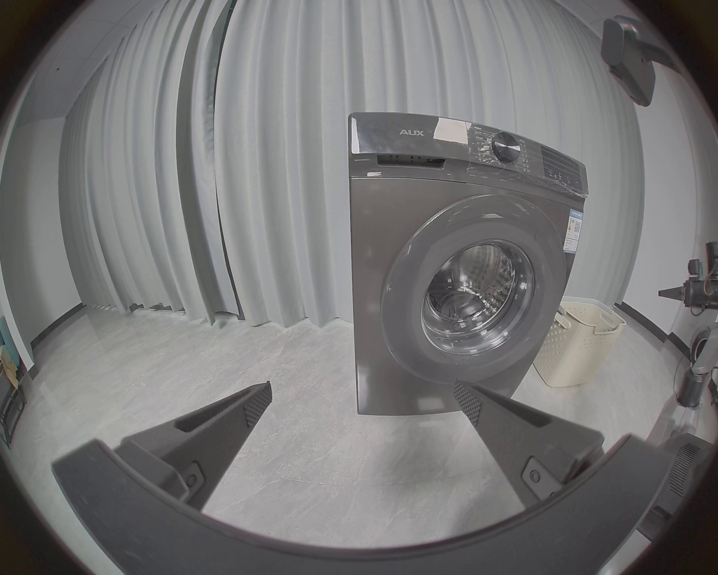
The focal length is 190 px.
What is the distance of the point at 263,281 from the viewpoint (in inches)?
40.51

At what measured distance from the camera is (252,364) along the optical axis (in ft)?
2.77

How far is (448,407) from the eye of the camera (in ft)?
1.89

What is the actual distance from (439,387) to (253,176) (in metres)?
1.15

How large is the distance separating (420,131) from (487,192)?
16.9 cm

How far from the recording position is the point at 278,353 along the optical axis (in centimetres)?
92.6

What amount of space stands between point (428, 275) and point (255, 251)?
0.92 meters

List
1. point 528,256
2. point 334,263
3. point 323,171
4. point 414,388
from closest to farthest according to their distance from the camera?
point 528,256, point 414,388, point 323,171, point 334,263

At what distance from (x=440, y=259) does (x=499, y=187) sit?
191mm

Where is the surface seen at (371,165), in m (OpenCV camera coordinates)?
(0.026, -0.216, 0.308)

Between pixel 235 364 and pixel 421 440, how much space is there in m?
0.89

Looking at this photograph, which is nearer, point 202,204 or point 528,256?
point 528,256

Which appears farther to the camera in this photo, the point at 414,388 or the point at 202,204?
the point at 202,204

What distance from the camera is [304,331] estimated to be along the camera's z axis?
3.621 feet

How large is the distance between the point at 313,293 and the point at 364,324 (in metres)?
0.64

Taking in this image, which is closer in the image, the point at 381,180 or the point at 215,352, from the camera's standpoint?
the point at 381,180

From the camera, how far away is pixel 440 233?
1.165 feet

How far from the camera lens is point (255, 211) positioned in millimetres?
852

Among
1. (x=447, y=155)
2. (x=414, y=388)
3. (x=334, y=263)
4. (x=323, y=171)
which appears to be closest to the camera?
(x=447, y=155)

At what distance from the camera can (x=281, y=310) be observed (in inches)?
42.04

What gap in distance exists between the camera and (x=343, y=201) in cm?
85.2

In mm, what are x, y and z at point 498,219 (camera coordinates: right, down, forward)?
(292, -140, 334)

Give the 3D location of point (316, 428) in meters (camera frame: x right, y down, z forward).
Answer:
(-0.144, 0.491, 0.575)
